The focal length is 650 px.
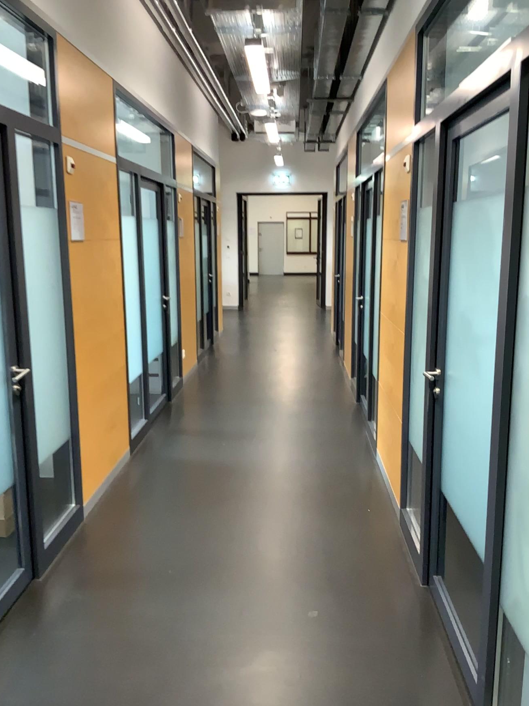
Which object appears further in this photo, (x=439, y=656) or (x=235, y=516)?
(x=235, y=516)

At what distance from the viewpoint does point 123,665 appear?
245 centimetres

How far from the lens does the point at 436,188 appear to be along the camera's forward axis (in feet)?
10.2

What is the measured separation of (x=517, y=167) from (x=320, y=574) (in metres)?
2.09

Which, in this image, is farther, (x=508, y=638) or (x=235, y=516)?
(x=235, y=516)

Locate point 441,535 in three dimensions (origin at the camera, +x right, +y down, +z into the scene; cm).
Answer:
(81, 82, 294)

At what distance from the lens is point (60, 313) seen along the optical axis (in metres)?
3.39

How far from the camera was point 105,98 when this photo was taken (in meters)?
4.09

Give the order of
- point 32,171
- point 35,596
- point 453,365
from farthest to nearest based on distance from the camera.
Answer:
point 32,171
point 35,596
point 453,365

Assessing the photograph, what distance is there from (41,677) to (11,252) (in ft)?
5.51

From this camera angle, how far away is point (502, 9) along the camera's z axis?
3489mm

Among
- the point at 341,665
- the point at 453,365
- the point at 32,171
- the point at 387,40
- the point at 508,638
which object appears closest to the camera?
the point at 508,638

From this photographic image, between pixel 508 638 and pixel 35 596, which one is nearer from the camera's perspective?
pixel 508 638

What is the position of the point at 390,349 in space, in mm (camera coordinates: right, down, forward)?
(768, -19, 3934)

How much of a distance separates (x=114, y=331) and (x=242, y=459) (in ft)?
4.14

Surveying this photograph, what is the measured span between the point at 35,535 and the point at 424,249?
91.4 inches

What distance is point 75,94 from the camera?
3653 mm

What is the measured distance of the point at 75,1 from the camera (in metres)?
3.61

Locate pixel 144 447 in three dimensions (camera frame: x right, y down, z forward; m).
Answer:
(-0.89, 0.70, 4.86)

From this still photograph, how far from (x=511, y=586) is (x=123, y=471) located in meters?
3.02

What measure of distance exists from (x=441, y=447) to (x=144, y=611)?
1.45 m

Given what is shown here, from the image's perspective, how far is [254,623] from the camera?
269cm

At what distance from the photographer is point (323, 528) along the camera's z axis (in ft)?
11.6
